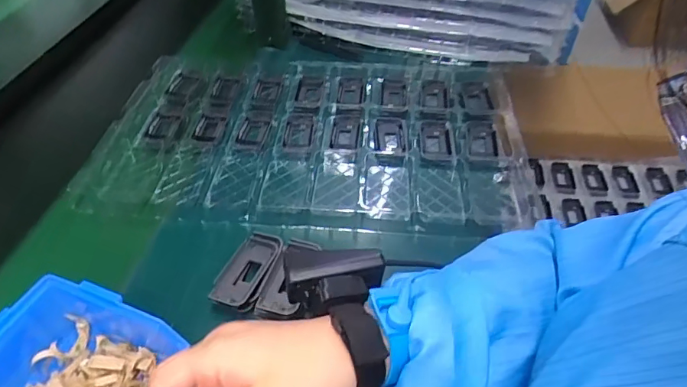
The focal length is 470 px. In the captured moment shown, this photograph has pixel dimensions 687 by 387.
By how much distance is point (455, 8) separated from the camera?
662mm

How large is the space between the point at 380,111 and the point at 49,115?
2.467 ft

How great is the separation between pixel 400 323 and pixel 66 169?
39.40 inches

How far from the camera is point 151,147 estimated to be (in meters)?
0.568

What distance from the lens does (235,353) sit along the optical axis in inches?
10.68

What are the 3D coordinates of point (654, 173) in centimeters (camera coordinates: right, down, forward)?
(58.9, -3.8, 88.6)

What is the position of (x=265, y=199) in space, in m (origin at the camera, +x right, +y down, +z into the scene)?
(-0.088, 0.006, 0.523)

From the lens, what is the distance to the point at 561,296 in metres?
0.339

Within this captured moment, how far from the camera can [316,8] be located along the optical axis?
723 millimetres

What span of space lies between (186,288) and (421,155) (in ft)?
0.982

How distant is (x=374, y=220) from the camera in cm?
49.3

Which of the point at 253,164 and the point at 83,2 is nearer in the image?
the point at 253,164

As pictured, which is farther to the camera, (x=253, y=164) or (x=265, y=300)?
(x=253, y=164)

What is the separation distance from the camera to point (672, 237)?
28.5 centimetres

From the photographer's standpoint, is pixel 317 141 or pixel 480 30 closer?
pixel 317 141

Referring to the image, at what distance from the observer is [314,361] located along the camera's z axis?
10.82 inches

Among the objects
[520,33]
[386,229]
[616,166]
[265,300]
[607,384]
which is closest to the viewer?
[607,384]

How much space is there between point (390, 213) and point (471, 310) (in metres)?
0.196

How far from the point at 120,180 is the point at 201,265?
17.8 centimetres

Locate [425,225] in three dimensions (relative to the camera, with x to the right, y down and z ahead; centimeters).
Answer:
(8.6, 3.3, 49.1)

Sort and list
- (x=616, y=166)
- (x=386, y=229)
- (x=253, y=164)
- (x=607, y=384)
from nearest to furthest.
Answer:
(x=607, y=384) < (x=386, y=229) < (x=253, y=164) < (x=616, y=166)

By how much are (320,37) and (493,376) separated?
589mm

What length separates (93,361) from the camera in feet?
1.213
